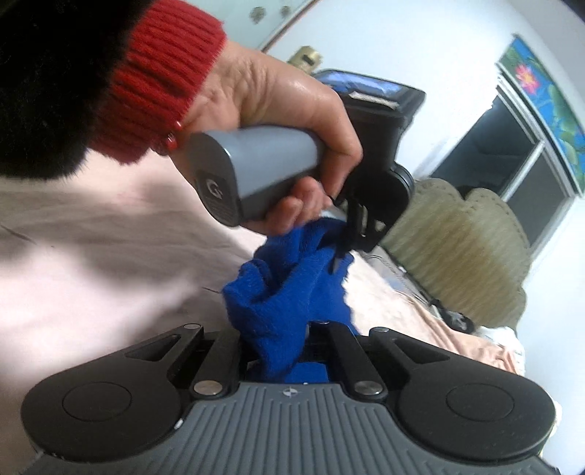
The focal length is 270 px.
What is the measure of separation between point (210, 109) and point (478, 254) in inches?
72.26

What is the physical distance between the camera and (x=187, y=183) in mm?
336

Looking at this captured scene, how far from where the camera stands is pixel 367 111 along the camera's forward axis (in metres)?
0.138

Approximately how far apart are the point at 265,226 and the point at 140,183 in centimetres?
19.8

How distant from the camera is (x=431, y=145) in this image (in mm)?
1395

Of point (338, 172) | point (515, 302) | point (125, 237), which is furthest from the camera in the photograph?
point (515, 302)

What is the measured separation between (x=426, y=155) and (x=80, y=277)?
66.42 inches

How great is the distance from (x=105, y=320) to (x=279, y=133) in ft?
0.454

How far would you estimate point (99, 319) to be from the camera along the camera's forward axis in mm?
123

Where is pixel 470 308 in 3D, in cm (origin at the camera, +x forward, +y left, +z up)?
(155.0, -125.5, -44.5)

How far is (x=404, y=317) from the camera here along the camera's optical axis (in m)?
0.595

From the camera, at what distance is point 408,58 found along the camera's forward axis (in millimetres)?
1249

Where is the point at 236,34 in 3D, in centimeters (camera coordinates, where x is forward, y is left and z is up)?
(103.6, 26.3, 104.0)

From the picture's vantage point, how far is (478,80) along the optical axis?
3.932 ft

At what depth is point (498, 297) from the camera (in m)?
1.496

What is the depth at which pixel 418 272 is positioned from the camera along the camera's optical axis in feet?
5.072

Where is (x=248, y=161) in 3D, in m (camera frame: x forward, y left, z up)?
(0.100, 0.016, 0.032)

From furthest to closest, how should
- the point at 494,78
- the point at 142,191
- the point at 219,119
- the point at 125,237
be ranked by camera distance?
the point at 494,78, the point at 142,191, the point at 125,237, the point at 219,119

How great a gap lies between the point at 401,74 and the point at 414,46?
23.9cm

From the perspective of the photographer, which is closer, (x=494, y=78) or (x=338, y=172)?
(x=338, y=172)

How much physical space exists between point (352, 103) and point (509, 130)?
2003mm

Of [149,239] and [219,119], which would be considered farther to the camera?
[149,239]

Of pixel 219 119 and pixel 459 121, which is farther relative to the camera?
pixel 459 121
